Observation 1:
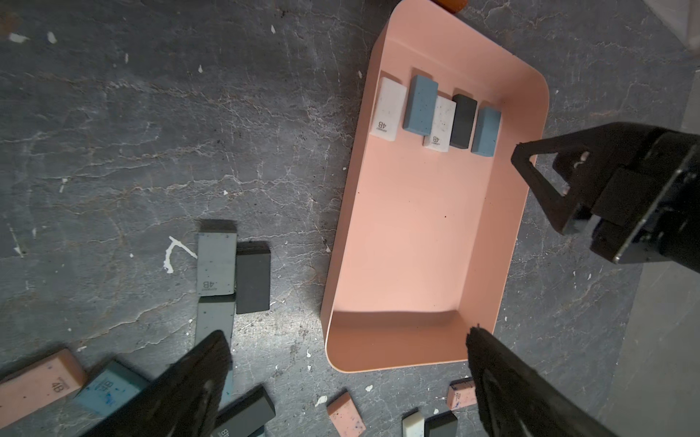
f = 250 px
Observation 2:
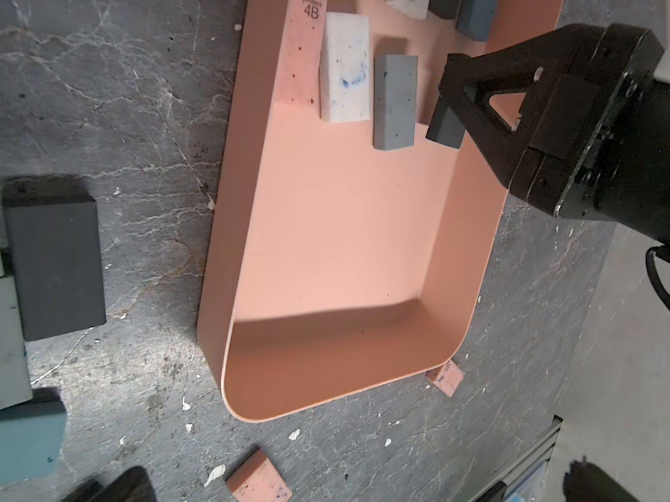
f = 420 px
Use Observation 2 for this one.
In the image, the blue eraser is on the left.
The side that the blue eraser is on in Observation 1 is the right.
